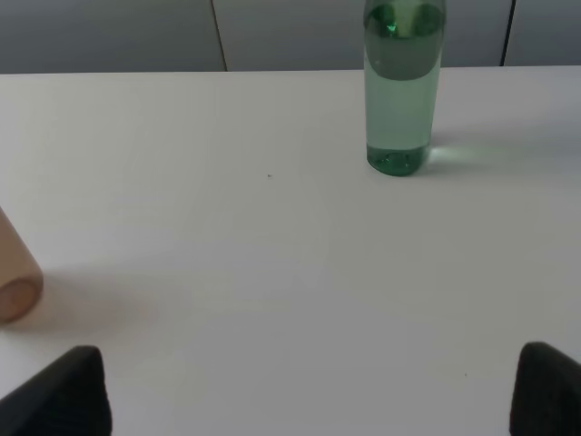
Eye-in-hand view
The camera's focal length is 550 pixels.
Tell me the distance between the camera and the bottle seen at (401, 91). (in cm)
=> The image puts the bottle seen at (401, 91) at a depth of 43.9 cm.
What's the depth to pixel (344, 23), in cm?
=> The estimated depth of pixel (344, 23) from the camera is 73.6 cm.
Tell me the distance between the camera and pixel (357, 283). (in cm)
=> The image puts pixel (357, 283) at a depth of 40.7 cm.
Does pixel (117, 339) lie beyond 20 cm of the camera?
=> yes
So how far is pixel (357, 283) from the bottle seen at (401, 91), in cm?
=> The real-world distance between pixel (357, 283) and the bottle seen at (401, 91) is approximately 15.7 cm.
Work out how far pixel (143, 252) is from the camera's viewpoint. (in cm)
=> In this image, the depth of pixel (143, 252) is roughly 44.7 cm.
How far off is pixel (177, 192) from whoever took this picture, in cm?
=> Looking through the camera, pixel (177, 192) is about 49.3 cm away.
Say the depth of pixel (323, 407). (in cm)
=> By my estimate, pixel (323, 407) is 34.8 cm from the camera.
